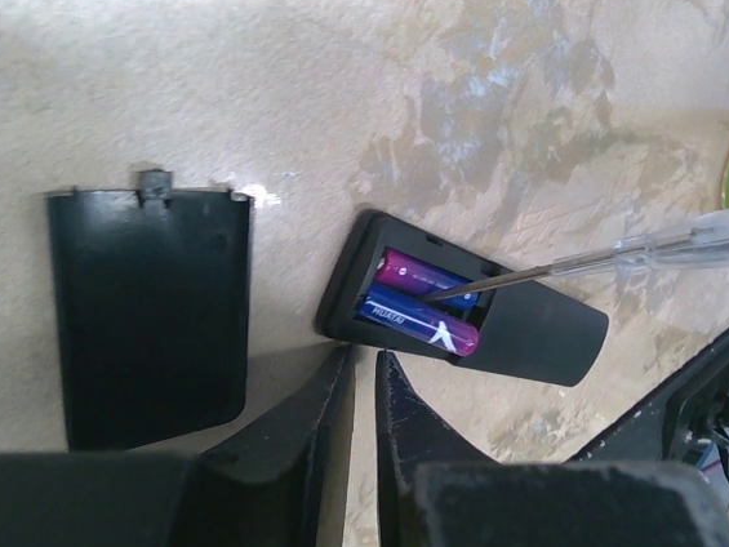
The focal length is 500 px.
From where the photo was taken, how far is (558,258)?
20.6 centimetres

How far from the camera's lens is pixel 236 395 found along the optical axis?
0.13 metres

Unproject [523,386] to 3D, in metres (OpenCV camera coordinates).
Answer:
(0.072, 0.051, 0.223)

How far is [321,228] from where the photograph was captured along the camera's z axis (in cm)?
13.3

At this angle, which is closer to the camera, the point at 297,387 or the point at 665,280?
the point at 297,387

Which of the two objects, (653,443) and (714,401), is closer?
(653,443)

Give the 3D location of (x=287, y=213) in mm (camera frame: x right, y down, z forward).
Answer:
(-19, -15, 125)

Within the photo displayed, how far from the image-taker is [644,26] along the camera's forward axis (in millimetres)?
191

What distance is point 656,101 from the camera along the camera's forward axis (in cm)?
21.3

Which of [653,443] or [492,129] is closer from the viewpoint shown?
[492,129]

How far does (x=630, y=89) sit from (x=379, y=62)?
5.05 inches

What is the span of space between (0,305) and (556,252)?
18.3cm

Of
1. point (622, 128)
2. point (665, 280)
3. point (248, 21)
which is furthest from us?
point (665, 280)

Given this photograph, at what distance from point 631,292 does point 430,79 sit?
0.612ft

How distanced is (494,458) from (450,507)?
0.04 meters

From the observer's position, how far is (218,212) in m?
0.11

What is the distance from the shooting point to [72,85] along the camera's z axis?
0.09 metres

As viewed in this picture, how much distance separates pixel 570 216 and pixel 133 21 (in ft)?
0.55

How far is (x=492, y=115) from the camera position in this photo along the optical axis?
0.514 feet

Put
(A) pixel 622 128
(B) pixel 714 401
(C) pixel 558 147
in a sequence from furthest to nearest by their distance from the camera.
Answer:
(B) pixel 714 401, (A) pixel 622 128, (C) pixel 558 147

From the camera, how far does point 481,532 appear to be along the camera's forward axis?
0.04m

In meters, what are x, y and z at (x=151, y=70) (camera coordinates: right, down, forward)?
(-0.041, -0.039, 0.098)

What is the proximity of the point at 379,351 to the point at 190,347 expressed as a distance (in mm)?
60
